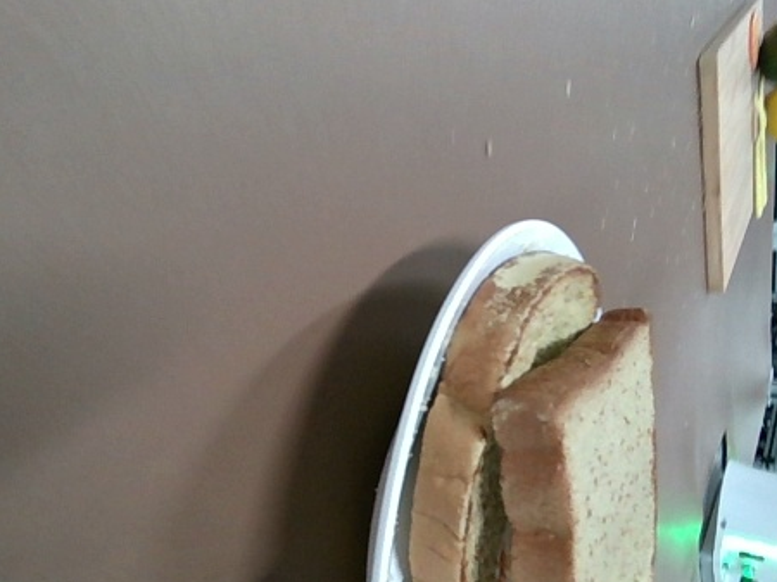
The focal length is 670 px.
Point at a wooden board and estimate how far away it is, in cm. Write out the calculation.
Location: (726, 68)
Edge pixels: (718, 291), (731, 20)
Size in the image = √((731 − 718)² + (291 − 20)²) = 271 px
Physical size ≈ 27.8 cm
Depth = focal length × physical size / size in the image = 670 × 27.8 / 271 = 68.7 cm
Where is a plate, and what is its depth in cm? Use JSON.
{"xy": [387, 563], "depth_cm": 15.1}
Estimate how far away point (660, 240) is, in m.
0.52
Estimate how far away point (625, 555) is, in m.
0.23
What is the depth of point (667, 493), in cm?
58.9
